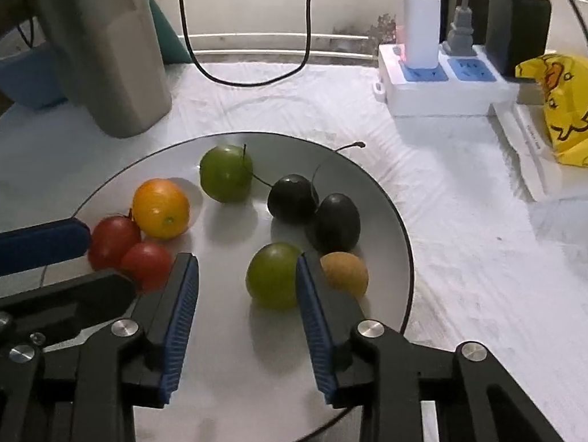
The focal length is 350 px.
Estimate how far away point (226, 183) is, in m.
0.192
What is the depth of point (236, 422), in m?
0.110
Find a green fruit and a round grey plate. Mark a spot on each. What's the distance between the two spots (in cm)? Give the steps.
Green fruit: at (274, 274), depth ≈ 13.9 cm
Round grey plate: at (394, 231), depth ≈ 14.3 cm
Offset in the image plane ≈ 5.5 cm
Depth offset = 14.3 - 13.9 = 0.4 cm
Distance = √(offset in the image plane² + depth offset²) = √(5.5² + 0.4²) = 5.5 cm
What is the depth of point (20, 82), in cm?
30.4
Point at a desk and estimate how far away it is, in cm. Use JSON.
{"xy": [480, 208], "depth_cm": 16.9}
